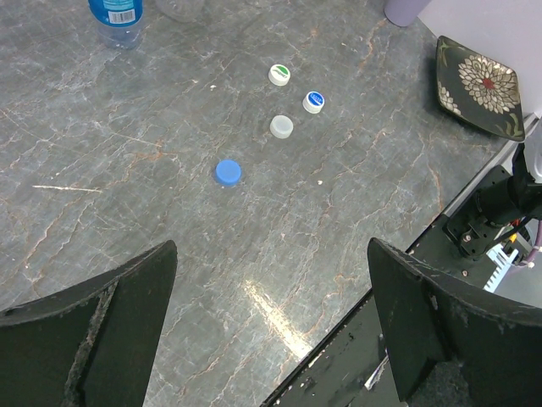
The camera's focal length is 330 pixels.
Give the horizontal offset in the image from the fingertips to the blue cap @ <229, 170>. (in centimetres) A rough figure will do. Just about 6 centimetres to the left.
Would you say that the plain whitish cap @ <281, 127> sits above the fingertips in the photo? Yep.
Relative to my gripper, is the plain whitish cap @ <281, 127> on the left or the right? Should be right.
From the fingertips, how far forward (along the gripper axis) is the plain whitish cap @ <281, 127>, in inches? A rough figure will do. 12 inches ahead.
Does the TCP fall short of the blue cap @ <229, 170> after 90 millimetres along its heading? Yep.
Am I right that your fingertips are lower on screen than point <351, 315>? Nope.
